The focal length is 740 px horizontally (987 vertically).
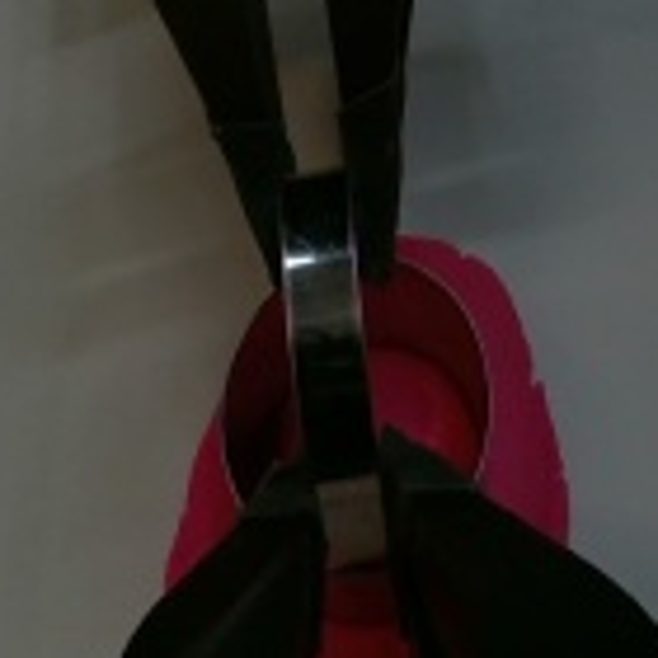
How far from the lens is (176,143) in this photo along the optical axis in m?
0.260

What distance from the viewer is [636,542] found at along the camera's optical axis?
0.183 metres

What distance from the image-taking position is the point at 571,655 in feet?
0.252

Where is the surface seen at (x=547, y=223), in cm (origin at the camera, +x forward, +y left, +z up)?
(22.1, -6.4, 2.3)

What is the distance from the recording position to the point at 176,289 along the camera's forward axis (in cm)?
23.8

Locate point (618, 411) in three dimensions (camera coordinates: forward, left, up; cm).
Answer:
(19.6, -7.6, -1.7)

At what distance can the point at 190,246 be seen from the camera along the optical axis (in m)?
0.243

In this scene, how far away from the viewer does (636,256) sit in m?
0.212

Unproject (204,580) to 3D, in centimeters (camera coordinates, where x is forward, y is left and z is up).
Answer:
(9.6, 1.7, -2.5)

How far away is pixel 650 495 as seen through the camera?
7.34 inches

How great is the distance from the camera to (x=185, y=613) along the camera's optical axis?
0.089 m

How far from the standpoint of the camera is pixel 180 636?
0.083 metres
